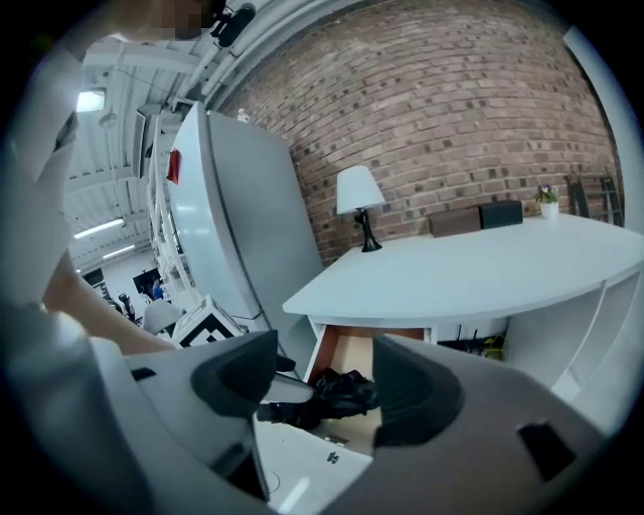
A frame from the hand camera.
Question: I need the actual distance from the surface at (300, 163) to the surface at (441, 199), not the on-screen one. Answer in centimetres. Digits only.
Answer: 80.6

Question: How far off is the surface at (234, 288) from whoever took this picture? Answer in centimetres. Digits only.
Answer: 44.2

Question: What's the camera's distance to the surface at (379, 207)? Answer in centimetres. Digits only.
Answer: 73.1

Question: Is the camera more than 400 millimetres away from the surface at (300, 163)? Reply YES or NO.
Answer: YES

